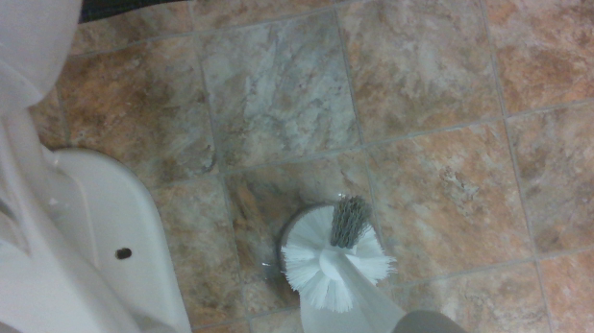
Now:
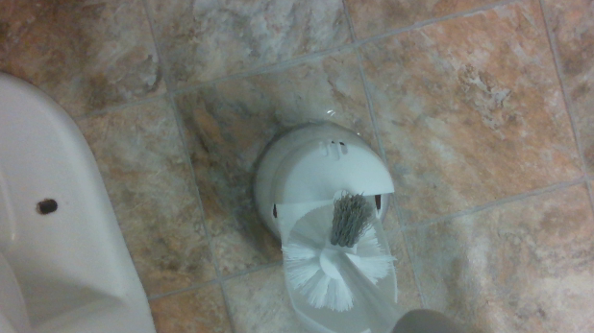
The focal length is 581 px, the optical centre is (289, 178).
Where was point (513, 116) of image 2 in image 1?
[480, 207]
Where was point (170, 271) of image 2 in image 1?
[210, 308]
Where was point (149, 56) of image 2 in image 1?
[208, 145]
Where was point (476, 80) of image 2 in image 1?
[453, 178]
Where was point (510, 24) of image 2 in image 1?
[481, 138]
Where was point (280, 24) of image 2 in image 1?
[307, 128]
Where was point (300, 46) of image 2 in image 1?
[321, 144]
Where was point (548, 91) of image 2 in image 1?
[508, 190]
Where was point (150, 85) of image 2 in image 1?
[207, 167]
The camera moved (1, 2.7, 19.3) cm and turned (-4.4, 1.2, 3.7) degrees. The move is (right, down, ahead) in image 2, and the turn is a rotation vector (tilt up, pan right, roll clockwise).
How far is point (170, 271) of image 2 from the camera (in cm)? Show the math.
Same point in image 1: (210, 308)
Lens distortion: small
Without the rotation = (210, 308) rotated by (4.4, -1.2, -3.7) degrees = (206, 267)
Parallax in x = 206 − 170 = 36 px
Pixels from centre = 206 − 289 = -83 px
Depth = (focal length × move right − pixels from centre × move ahead) ÷ parallax = (581 × 1 − (-83) × 19.3) ÷ 36 = (581 − (-1601.9)) ÷ 36 = 2182.9 ÷ 36 = 60.6 cm
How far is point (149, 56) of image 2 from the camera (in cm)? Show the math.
Same point in image 1: (208, 145)
Lens distortion: small
Without the rotation = (208, 145) rotated by (4.4, -1.2, -3.7) degrees = (192, 106)
Parallax in y = 106 − 56 = 50 px
Pixels from centre = 106 − 178 = -72 px
Depth = (focal length × move down − pixels from centre × move ahead) ÷ parallax = (581 × 2.7 − (-72) × 19.3) ÷ 50 = (1568.7 − (-1389.6)) ÷ 50 = 2958.3 ÷ 50 = 59.2 cm
